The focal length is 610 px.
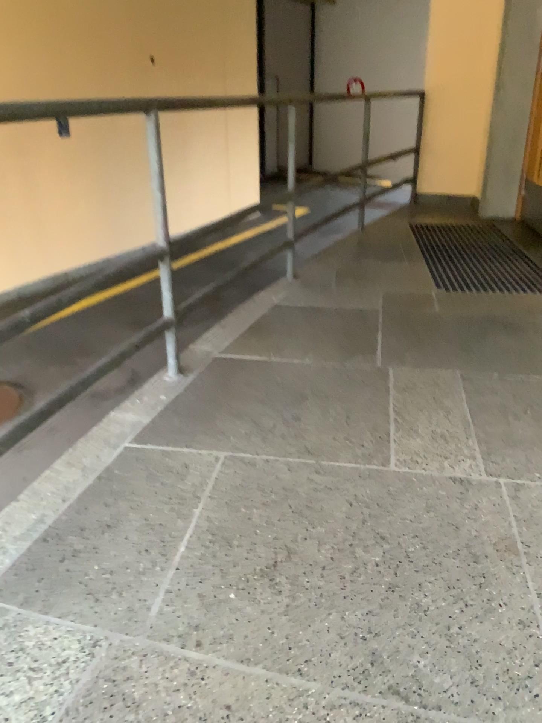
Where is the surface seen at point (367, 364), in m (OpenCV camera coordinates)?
(0.37, 0.04, 2.29)

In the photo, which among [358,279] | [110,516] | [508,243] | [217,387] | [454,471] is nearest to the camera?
[110,516]

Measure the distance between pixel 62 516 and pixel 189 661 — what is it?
552mm

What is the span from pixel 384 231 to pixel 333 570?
325 cm

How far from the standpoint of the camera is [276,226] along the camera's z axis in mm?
2988

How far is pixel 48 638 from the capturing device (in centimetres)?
115

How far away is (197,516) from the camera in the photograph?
148 cm

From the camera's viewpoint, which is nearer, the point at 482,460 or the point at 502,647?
the point at 502,647

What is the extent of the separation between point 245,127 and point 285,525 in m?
1.70

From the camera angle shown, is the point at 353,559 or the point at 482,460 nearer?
the point at 353,559

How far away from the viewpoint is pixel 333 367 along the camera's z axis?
7.43 ft

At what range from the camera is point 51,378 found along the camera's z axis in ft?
14.6

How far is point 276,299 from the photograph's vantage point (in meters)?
3.01

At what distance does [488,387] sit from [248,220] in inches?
48.9

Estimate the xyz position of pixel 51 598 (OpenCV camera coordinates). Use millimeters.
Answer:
(-449, 503, 1241)

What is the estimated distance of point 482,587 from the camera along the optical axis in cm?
125

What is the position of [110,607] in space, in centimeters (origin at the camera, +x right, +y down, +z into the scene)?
(-32, 51, 122)

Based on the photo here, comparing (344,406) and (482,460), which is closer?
(482,460)

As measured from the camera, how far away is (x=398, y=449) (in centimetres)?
175

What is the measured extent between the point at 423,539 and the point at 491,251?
295 cm

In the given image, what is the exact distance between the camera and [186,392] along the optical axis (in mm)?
2078

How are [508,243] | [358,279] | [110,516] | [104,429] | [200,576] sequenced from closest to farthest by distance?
1. [200,576]
2. [110,516]
3. [104,429]
4. [358,279]
5. [508,243]

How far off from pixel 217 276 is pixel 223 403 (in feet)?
2.30
